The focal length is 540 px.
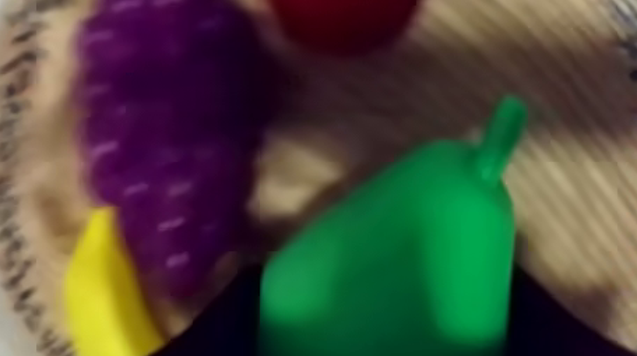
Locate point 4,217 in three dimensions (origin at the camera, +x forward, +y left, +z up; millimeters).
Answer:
(232, 154, -20)

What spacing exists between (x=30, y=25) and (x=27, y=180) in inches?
2.77

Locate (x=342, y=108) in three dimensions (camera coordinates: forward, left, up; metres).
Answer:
(0.190, -0.009, 0.025)

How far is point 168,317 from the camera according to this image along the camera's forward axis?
0.23 m

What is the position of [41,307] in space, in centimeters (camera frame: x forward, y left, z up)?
(23.8, 13.9, -6.5)

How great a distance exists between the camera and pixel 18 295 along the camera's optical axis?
0.786 ft

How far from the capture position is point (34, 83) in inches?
8.44

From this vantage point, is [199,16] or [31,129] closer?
[199,16]

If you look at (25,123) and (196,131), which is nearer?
(196,131)

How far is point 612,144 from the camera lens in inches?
6.46

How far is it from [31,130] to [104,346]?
10.1cm

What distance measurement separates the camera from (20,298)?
24.0 centimetres

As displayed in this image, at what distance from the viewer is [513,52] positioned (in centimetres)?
16.8

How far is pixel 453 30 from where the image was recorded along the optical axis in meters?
0.17

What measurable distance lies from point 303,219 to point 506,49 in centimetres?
9.6

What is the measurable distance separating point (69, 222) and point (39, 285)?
0.04 meters

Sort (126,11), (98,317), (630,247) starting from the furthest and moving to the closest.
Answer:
1. (98,317)
2. (630,247)
3. (126,11)

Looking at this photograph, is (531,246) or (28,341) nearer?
(531,246)

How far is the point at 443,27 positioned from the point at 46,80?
16.7 centimetres

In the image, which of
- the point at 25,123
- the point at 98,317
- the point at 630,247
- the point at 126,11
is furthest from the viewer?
the point at 25,123

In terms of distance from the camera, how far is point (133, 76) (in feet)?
0.49

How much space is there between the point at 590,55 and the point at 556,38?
13 mm

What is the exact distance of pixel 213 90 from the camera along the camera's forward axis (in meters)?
0.15
